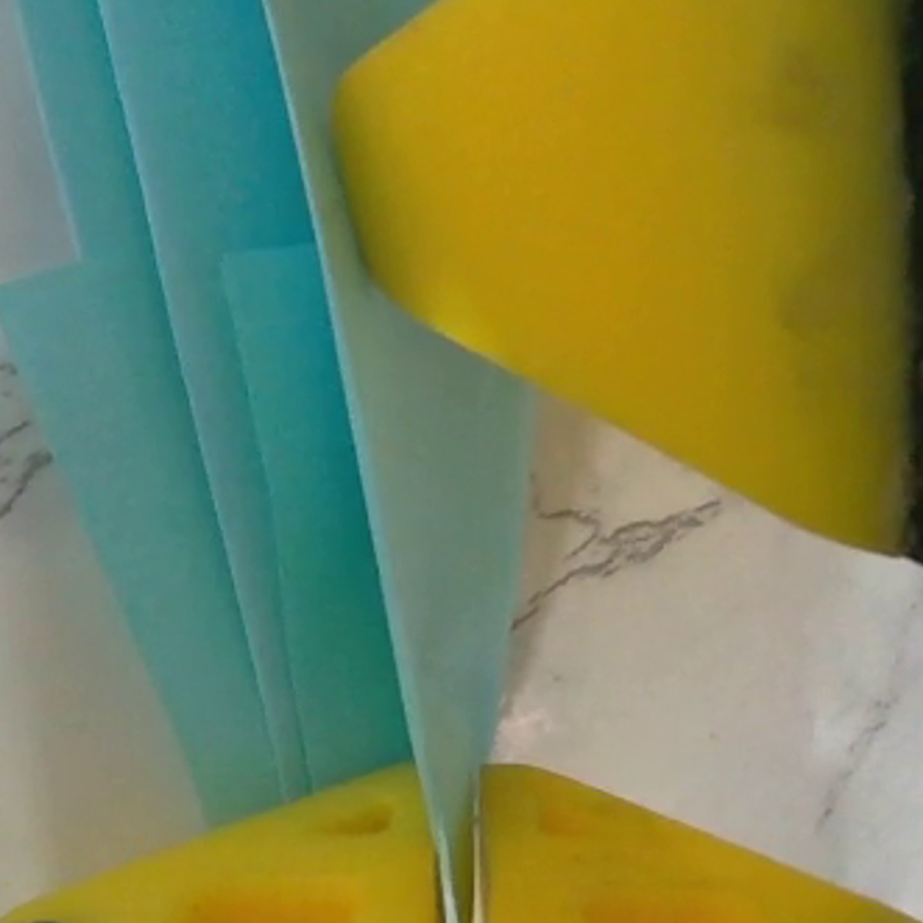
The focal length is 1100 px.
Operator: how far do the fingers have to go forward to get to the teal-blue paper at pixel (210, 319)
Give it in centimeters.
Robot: 0.8 centimeters
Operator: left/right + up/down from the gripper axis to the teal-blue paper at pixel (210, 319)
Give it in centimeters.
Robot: 1.9 centimeters to the left, 4.3 centimeters up
